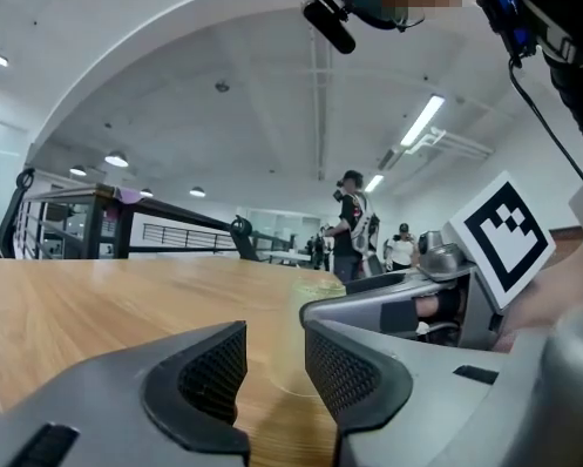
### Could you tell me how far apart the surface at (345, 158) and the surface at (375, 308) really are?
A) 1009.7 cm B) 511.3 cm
B

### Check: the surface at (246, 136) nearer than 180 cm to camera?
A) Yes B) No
B

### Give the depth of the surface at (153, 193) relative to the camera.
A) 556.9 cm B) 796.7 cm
A

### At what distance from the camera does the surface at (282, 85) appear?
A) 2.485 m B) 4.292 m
A

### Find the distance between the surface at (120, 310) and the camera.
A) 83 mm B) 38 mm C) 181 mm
C

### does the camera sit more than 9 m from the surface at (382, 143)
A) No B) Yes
A

